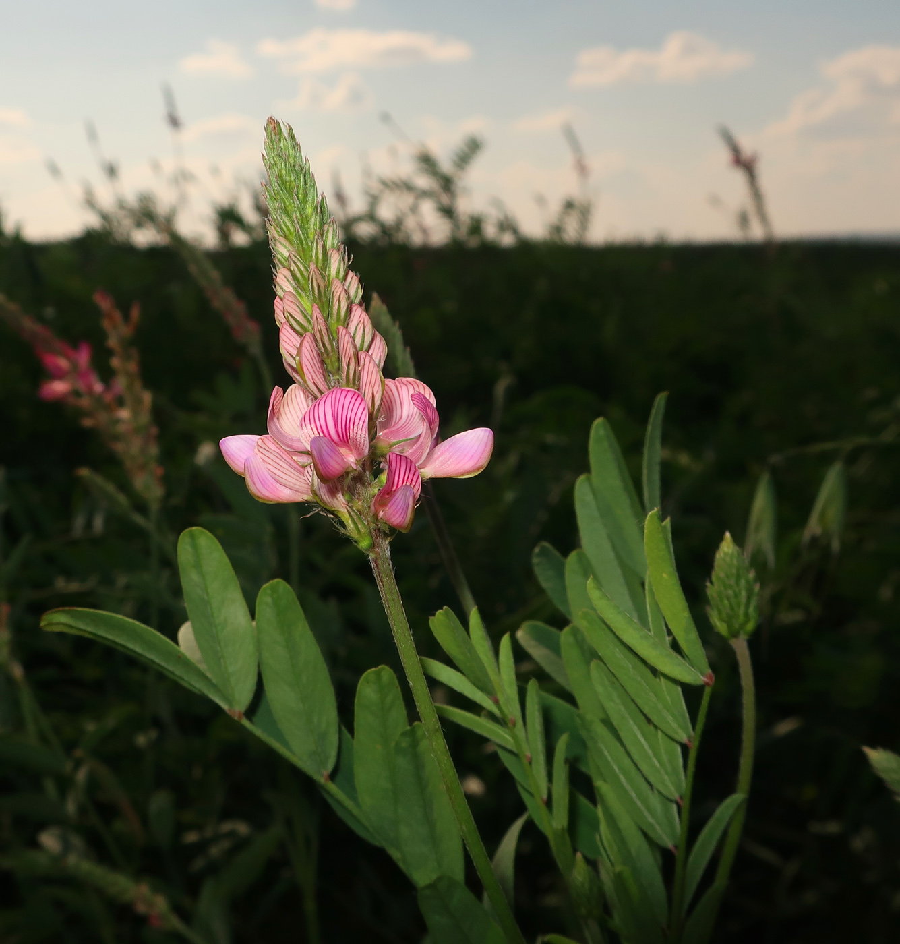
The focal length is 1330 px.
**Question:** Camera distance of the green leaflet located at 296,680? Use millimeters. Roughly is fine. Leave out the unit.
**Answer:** 164

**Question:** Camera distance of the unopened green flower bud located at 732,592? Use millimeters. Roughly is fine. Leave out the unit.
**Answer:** 160

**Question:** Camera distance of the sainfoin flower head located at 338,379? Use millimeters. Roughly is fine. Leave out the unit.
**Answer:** 148

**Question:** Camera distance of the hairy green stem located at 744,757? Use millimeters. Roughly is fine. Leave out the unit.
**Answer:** 163

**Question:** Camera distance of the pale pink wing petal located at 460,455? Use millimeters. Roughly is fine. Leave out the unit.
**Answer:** 154

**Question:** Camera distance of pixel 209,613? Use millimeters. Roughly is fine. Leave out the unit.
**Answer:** 166

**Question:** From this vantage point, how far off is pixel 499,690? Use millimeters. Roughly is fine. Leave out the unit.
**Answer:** 161

